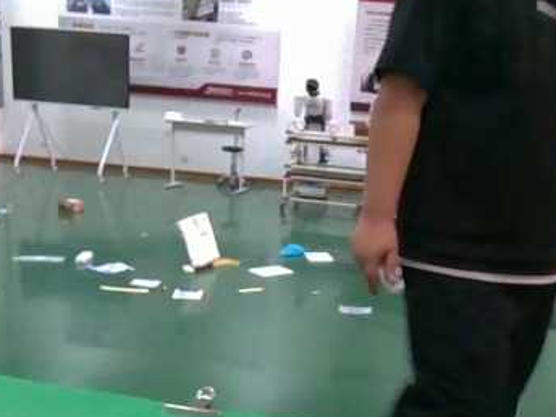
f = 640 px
Question: Can you tell how far the spot at pixel 214,320 is from the camera in metres?
Answer: 3.28 meters

Question: What's the depth to the spot at pixel 86,109 in metres?
Answer: 7.32 meters

Question: Find the distance between the spot at pixel 267,379 and the camera. Use metres.
Answer: 2.64 meters

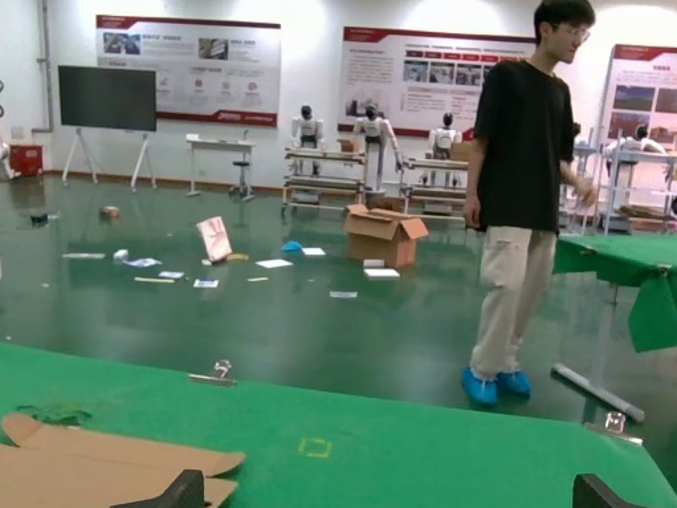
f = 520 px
Question: Can you tell how far the spot at pixel 265,39 is from the camera in metres?
Answer: 6.59 meters

Question: What's the depth to the spot at pixel 305,98 in metres?
Answer: 6.68 meters

Question: Find the distance between the spot at pixel 431,499 and the camera. Use metres.
Answer: 0.56 meters

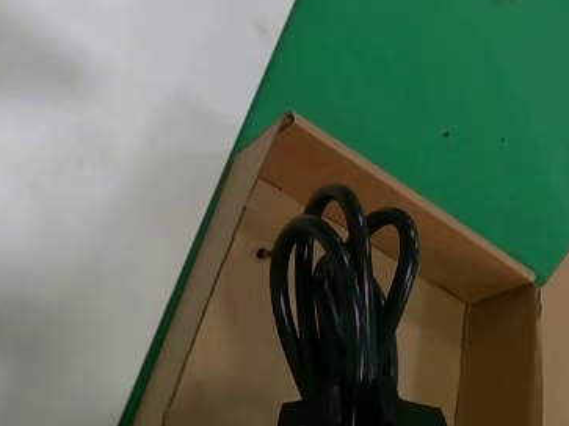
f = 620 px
Question: Can you tell how far the spot at pixel 46,415 is from the camera in metres?
Answer: 0.23 meters

Question: What's the depth to the spot at pixel 568,38 in metres?
Answer: 0.59 meters

Question: Find the distance between the spot at pixel 419,176 and the camera. Use metres.
Answer: 0.39 meters

